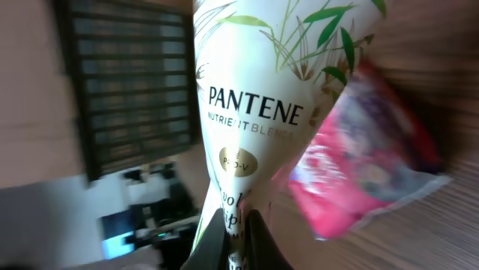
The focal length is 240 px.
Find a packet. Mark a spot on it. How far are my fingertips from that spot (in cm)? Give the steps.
Where the fingertips would meet: pixel (236, 223), depth ≈ 9.5 cm
Packet: pixel (368, 168), depth ≈ 15.8 cm
Ahead = object depth − fingertip depth = 15.8 − 9.5 = 6.3 cm
Right of the fingertips ≈ 8.6 cm
Down from the fingertips ≈ -1.2 cm
Straight-line distance = √(ahead² + right² + down²) = √(6.3² + 8.6² + (-1.2)²) = 10.7 cm
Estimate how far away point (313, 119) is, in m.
0.09
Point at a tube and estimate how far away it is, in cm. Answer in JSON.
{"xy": [280, 49], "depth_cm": 7.8}
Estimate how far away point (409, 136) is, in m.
0.15
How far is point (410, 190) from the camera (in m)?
0.16
